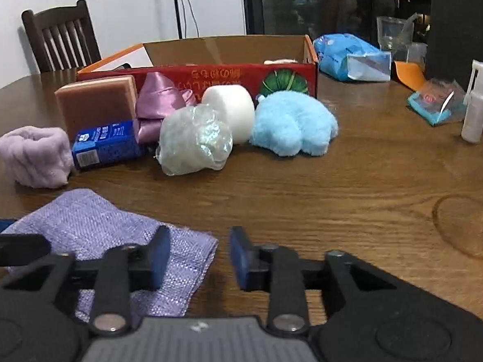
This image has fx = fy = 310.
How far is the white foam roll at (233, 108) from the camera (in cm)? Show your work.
Physical size ≈ 5.5 cm
Endpoints: (214, 85), (251, 129)
Size in pixels = √((251 - 214)² + (129 - 85)²) = 57 px
Distance = focal length × physical size / size in pixels = 310 × 5.5 / 57 = 29.9 cm
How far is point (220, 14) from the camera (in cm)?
182.2
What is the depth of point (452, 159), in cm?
24.2
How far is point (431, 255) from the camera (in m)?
0.16
